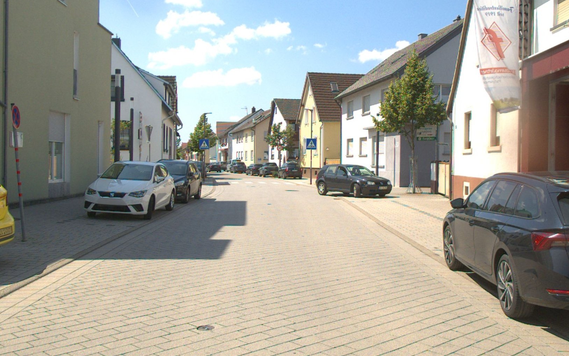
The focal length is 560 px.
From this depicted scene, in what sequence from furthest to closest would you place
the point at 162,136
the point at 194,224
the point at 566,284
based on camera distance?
the point at 162,136 > the point at 194,224 > the point at 566,284

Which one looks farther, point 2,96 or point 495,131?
point 495,131

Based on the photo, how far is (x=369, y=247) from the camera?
10.6 m

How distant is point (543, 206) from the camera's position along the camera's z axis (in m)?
5.59

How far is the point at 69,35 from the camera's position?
1982 centimetres

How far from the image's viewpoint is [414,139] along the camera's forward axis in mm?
28266

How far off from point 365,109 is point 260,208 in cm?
2499

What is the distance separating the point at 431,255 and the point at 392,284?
2979 millimetres

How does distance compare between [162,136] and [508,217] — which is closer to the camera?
[508,217]

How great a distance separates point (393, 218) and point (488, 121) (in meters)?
4.83

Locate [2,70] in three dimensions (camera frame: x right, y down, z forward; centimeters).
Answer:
(-769, -279, 1526)

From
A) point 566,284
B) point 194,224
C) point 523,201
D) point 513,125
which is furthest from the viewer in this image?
point 513,125

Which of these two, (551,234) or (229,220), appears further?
(229,220)

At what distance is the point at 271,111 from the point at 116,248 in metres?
62.4

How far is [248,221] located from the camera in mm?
14720

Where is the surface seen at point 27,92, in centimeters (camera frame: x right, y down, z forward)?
(-770, -244, 1678)

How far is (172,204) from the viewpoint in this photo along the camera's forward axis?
688 inches

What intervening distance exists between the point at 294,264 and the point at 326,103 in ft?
149

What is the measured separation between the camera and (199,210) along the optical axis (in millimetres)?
17925

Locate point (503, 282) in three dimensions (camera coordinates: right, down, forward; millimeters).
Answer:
(2474, 1122, 6434)

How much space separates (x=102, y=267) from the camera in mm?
8230

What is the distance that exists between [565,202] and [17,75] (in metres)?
15.2

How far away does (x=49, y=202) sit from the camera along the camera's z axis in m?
18.1
